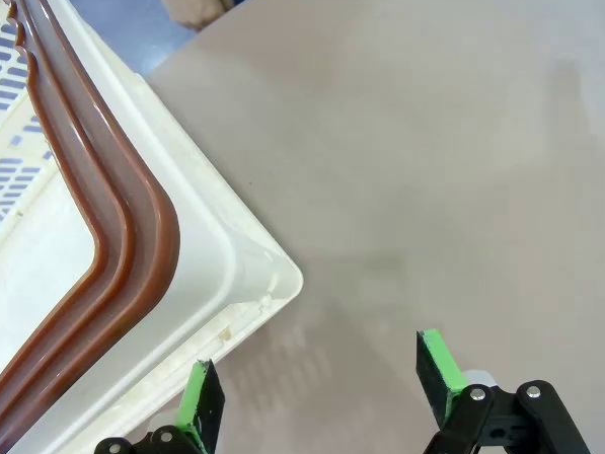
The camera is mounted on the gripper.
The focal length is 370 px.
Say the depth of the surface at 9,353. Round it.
In this image, the depth of the surface at 9,353 is roughly 26 centimeters.

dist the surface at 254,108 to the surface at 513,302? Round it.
The vector from the surface at 254,108 to the surface at 513,302 has a length of 24 centimeters.

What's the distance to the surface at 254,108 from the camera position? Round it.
The camera sees the surface at 254,108 at a depth of 27 centimeters.

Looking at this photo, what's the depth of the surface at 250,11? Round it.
The surface at 250,11 has a depth from the camera of 28 centimeters.

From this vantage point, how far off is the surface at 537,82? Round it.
The distance between the camera and the surface at 537,82 comes out to 26 centimeters.

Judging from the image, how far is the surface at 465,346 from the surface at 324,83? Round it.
The straight-line distance between the surface at 465,346 and the surface at 324,83 is 22 centimeters.

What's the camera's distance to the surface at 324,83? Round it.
In camera coordinates, the surface at 324,83 has a depth of 27 centimeters.

